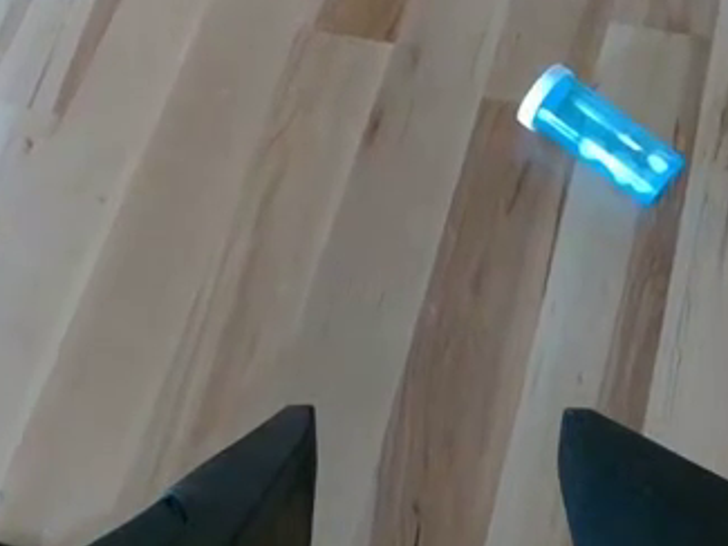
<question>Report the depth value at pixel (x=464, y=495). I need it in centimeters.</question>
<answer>I'd say 25.1 cm.</answer>
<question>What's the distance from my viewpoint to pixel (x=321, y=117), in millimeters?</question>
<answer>The camera is 317 mm from pixel (x=321, y=117).</answer>
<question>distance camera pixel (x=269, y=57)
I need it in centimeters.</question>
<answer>Approximately 33.2 cm.</answer>
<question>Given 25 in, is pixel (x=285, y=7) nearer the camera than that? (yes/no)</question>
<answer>Yes.</answer>
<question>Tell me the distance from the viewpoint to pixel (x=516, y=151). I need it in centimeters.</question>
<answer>Around 29.9 cm.</answer>
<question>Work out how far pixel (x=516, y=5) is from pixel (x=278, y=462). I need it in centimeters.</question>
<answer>Somewhere around 29.2 cm.</answer>
